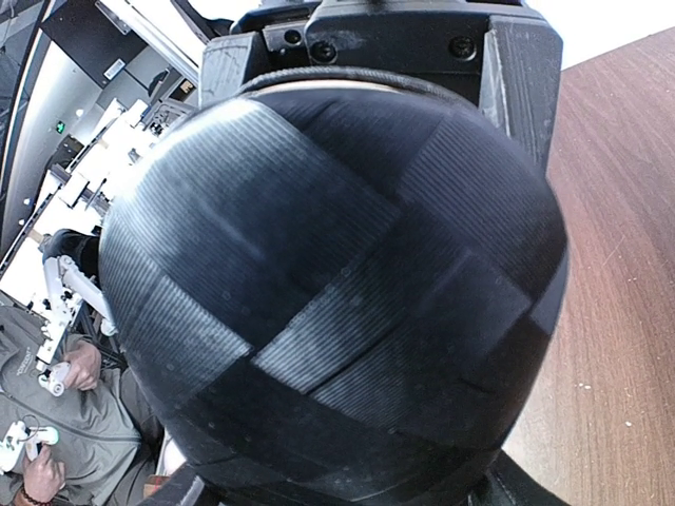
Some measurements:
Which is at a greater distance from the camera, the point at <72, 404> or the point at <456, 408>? point at <72, 404>
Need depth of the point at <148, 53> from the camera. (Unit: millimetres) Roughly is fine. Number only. 3428
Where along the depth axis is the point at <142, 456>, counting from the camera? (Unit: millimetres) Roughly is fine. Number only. 698
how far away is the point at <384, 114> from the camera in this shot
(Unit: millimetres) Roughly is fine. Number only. 44
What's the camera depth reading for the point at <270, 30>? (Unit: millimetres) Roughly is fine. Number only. 102
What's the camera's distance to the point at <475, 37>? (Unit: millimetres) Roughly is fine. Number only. 81
